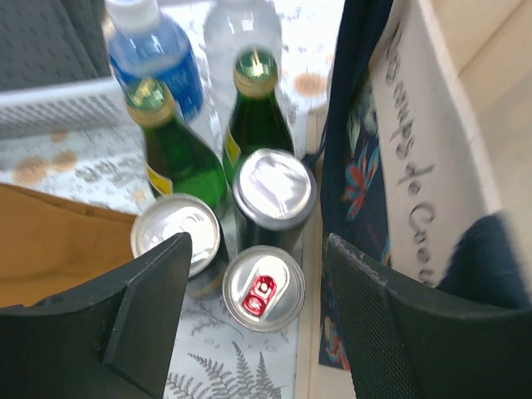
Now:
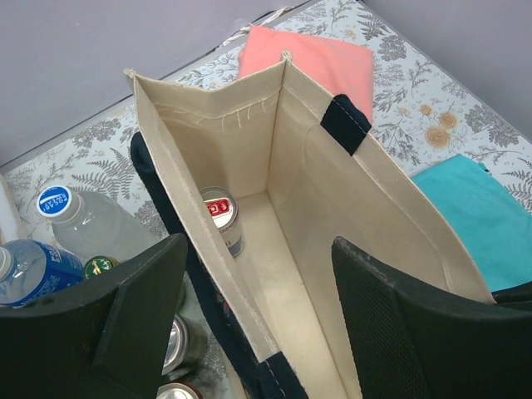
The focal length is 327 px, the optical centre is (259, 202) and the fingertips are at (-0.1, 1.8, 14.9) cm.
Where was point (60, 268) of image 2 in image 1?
[192, 73]
